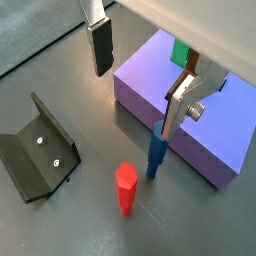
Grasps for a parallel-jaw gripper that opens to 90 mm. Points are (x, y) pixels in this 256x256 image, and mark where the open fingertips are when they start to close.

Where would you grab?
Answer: [[107, 188], [145, 190]]

